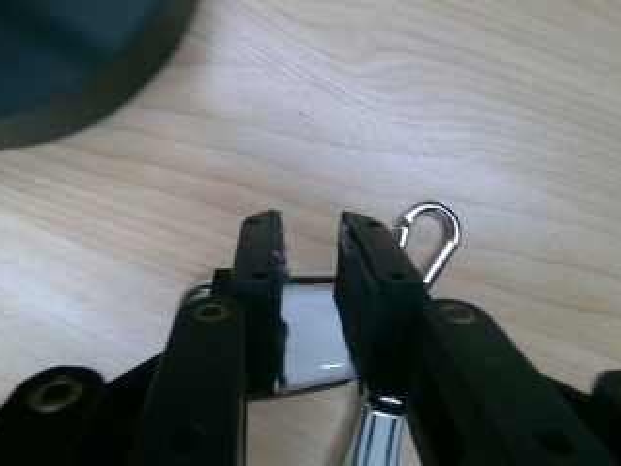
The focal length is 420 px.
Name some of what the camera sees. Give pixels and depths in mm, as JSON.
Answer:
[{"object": "silver snap hook", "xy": [431, 237], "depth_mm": 161}]

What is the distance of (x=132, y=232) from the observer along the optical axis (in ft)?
0.480

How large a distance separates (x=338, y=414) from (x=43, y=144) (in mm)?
144

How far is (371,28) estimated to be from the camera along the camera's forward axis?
0.526 feet

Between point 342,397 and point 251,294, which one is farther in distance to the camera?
point 342,397

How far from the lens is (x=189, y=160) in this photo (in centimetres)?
15.0

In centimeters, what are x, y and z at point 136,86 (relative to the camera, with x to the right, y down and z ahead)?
(-6.1, -5.1, 14.3)

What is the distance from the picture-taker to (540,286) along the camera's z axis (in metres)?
0.166

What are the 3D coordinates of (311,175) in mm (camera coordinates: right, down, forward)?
(0, -21, 155)

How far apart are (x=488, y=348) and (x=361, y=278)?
25 mm

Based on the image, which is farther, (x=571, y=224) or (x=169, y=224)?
(x=571, y=224)

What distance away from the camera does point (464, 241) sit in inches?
6.39

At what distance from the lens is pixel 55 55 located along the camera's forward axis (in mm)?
142

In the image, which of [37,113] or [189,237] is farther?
[189,237]

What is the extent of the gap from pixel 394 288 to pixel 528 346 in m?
0.115

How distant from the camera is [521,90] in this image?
167 millimetres

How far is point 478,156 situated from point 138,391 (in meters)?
0.145

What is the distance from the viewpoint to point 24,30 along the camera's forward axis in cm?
14.1
